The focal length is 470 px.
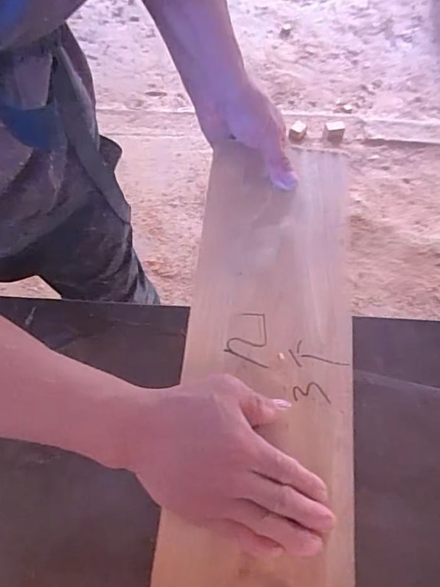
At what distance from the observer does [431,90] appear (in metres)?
1.928

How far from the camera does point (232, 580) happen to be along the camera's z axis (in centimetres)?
33.9

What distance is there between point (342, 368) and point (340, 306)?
0.063m

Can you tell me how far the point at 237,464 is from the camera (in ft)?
1.092

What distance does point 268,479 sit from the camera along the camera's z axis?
0.345 meters

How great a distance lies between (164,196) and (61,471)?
1285 millimetres

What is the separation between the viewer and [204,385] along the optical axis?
1.182ft

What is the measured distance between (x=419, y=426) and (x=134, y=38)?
6.050ft

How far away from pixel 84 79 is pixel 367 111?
1499 mm

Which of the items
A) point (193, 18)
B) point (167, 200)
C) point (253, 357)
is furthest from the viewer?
point (167, 200)

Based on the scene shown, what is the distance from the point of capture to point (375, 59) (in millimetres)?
2019

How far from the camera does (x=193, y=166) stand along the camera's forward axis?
153.2 cm

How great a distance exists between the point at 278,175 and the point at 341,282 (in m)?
0.135

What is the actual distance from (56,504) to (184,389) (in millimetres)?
147

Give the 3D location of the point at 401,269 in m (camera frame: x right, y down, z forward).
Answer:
(0.545, -0.067, 1.456)

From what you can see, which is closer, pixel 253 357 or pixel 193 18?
pixel 253 357

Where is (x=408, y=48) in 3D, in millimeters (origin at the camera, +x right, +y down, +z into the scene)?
(772, -996, 2073)

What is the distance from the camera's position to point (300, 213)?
512 millimetres

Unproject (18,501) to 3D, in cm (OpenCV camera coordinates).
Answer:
(-16.5, 17.0, 36.8)

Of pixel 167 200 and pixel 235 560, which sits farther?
pixel 167 200

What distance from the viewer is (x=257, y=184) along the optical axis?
0.532 meters

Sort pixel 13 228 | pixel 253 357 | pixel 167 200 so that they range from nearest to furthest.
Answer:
1. pixel 253 357
2. pixel 13 228
3. pixel 167 200

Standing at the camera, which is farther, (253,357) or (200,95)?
(200,95)
